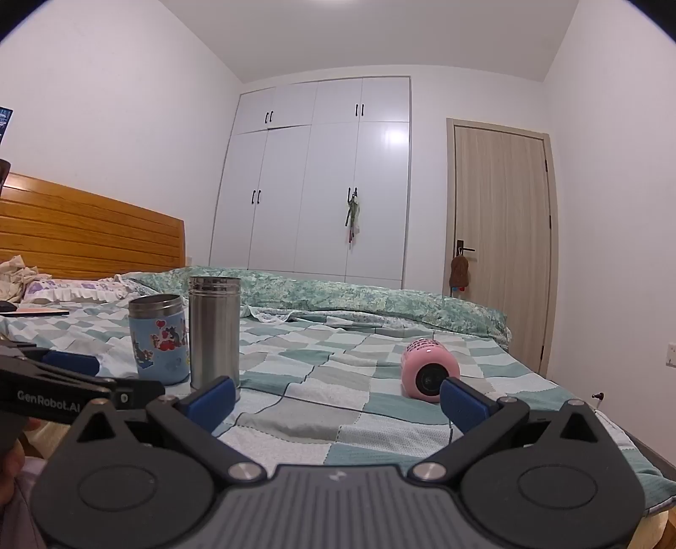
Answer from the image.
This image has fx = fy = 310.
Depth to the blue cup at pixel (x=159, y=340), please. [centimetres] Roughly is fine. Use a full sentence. The depth of the blue cup at pixel (x=159, y=340) is 35 centimetres.
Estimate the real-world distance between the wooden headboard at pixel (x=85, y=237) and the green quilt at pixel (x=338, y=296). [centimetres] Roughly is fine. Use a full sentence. A straight line from the wooden headboard at pixel (x=85, y=237) to the green quilt at pixel (x=338, y=296) would be 152 centimetres long.
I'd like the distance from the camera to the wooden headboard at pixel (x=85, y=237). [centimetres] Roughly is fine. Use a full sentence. Measured from the camera, the wooden headboard at pixel (x=85, y=237) is 134 centimetres away.
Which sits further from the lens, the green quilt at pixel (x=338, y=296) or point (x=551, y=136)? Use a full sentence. Depth comparison of point (x=551, y=136) and the green quilt at pixel (x=338, y=296): the farther is point (x=551, y=136).
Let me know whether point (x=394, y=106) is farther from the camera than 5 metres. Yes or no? no
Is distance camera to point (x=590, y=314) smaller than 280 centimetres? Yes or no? yes
